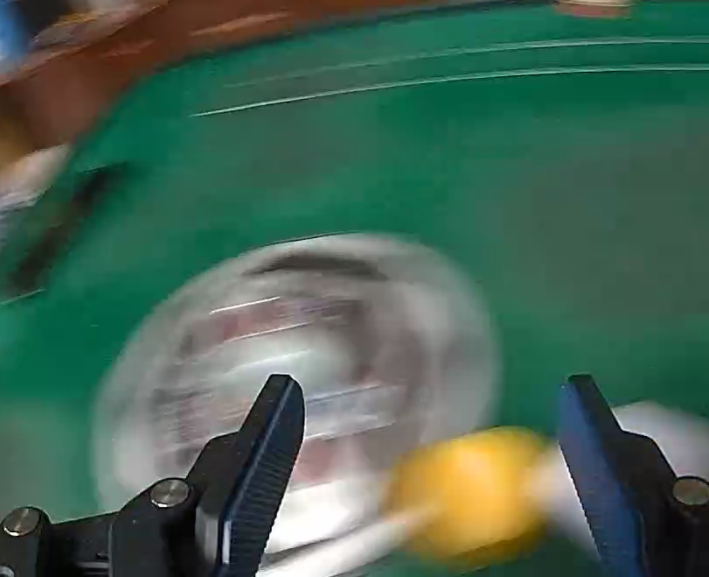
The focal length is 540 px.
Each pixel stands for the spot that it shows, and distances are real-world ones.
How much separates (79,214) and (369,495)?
372 mm

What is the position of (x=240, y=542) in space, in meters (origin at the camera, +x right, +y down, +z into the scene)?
(-0.019, 0.040, 0.077)

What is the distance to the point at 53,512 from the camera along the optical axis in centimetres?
24.5

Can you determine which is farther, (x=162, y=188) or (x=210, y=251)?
(x=162, y=188)

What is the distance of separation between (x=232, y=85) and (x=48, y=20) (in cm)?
133.7

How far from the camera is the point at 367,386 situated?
23.5 centimetres

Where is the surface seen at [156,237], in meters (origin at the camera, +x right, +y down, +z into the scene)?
(-0.147, -0.035, 0.375)

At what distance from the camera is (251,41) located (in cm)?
59.2

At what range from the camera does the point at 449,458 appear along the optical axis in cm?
17.0

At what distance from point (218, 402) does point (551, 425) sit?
15.7 cm

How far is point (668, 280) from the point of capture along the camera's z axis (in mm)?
213

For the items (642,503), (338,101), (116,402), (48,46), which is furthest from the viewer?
(48,46)

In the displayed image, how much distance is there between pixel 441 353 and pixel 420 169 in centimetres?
13.5

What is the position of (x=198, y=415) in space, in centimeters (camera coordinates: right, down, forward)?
(-7.9, 6.4, 25.7)

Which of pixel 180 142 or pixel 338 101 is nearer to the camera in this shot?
pixel 338 101

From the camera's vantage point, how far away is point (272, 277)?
0.994 ft

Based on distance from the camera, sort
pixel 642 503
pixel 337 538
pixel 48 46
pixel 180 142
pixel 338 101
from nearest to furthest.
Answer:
pixel 642 503 → pixel 337 538 → pixel 338 101 → pixel 180 142 → pixel 48 46

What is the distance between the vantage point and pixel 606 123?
294mm

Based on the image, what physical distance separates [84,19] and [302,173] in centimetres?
142.1

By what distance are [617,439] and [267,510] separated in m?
0.063

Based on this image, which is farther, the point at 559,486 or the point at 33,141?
the point at 33,141

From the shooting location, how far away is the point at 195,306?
1.021 ft

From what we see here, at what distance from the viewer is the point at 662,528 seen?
66 millimetres
